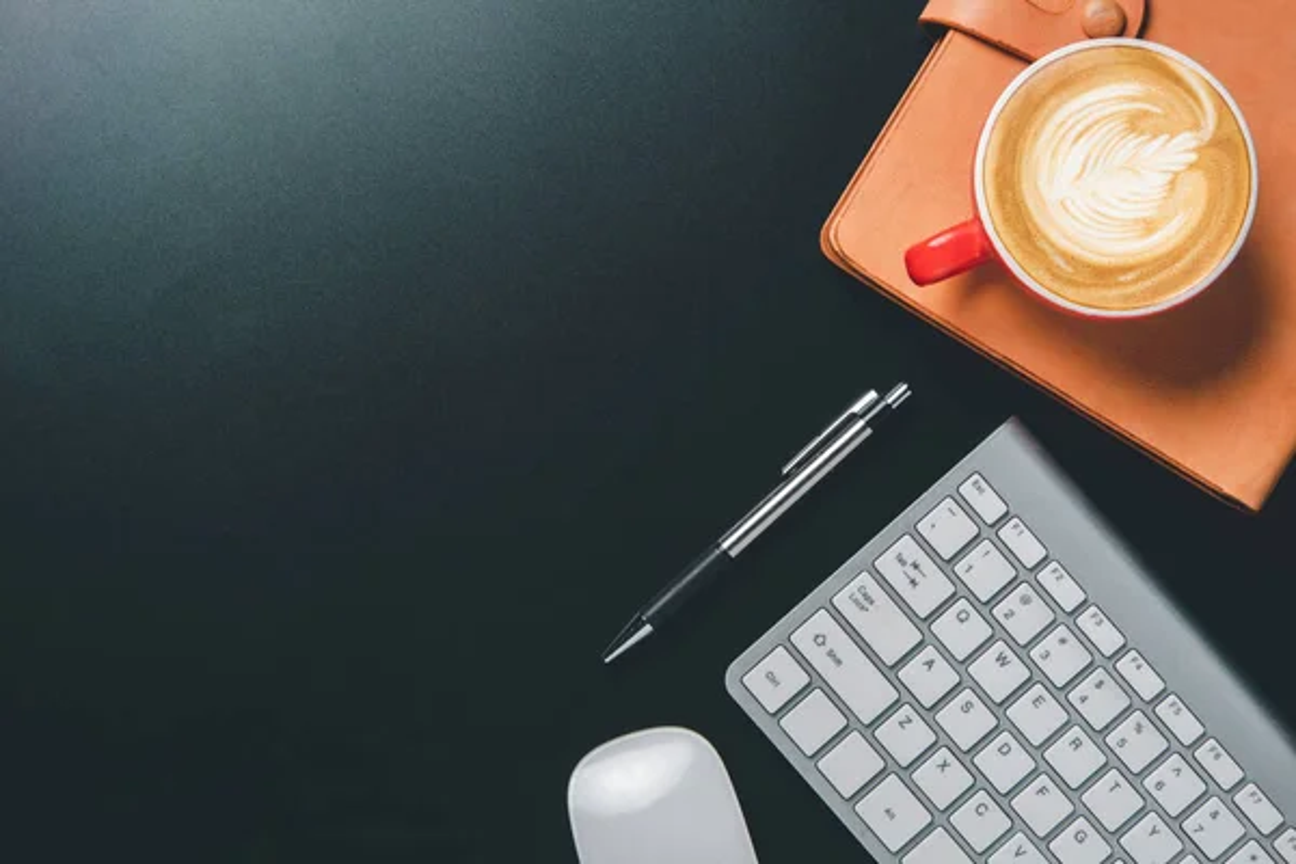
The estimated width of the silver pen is 8mm.
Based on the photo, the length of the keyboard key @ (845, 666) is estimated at 40mm.
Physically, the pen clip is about 44mm in length.
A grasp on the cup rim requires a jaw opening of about 89mm.
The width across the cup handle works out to 13mm.
